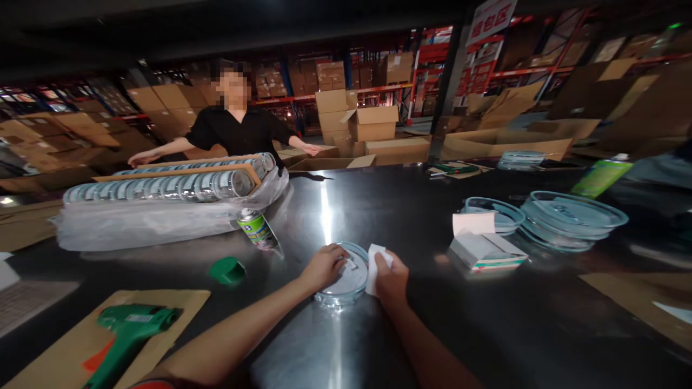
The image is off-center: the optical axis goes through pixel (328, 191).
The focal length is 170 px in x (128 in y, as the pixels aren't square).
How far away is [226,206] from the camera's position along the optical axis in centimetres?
58.7

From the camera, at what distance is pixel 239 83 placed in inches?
44.73

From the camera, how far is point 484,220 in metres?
0.433

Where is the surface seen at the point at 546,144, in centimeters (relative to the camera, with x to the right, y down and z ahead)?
(152.1, -43.7, 119.0)

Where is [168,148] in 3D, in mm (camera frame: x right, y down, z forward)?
(-924, -325, 976)

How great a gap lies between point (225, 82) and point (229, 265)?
1314 millimetres

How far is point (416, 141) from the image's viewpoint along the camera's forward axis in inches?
75.81

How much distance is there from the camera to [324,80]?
578.7cm

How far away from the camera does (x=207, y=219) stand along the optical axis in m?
0.559

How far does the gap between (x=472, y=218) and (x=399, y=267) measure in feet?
0.889

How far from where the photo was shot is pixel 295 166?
7.671ft

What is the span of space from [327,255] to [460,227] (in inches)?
13.84

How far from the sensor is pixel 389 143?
1.936 m

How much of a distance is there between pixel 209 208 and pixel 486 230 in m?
0.826

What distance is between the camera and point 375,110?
6.489 feet

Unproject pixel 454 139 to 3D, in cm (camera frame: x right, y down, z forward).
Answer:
(113.4, -61.5, 154.0)

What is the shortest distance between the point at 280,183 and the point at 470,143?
1558 millimetres
